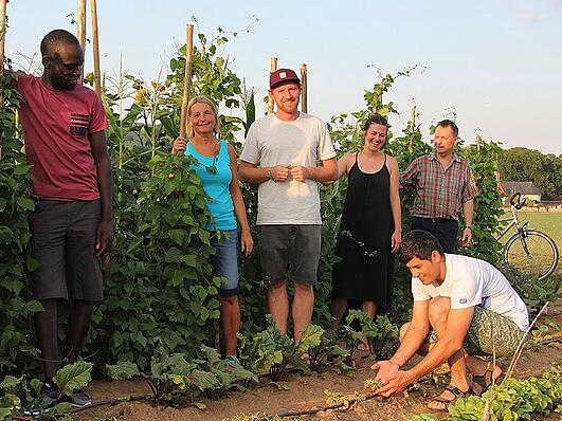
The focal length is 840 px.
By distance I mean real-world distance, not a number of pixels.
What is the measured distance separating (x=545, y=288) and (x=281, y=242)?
4.94m

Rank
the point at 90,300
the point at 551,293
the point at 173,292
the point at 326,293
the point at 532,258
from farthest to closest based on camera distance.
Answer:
the point at 532,258
the point at 551,293
the point at 326,293
the point at 173,292
the point at 90,300

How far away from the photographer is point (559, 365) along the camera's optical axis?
5.97m

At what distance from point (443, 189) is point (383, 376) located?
9.02ft

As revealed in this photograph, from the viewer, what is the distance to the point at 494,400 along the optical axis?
427cm

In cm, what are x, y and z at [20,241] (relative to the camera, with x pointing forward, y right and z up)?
(427, -132, -16)

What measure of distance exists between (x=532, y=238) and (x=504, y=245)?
171 cm

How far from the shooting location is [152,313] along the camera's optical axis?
204 inches

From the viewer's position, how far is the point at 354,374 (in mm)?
5378

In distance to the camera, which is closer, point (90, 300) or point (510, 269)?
point (90, 300)

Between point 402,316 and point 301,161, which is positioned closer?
point 301,161

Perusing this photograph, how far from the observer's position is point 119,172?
17.2 ft

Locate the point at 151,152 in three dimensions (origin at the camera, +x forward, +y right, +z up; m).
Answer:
(5.70, -0.87, 0.39)

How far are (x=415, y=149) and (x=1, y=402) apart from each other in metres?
5.60

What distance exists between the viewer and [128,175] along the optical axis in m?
5.39

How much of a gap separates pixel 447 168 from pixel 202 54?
2.33 metres

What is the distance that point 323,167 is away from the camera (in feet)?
19.0

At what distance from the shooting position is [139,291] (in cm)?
504

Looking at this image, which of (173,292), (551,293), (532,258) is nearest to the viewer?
(173,292)

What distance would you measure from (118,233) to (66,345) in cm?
80

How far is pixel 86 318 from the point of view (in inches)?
176

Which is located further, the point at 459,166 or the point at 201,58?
the point at 459,166

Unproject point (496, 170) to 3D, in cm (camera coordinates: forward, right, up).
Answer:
(975, 249, 46)
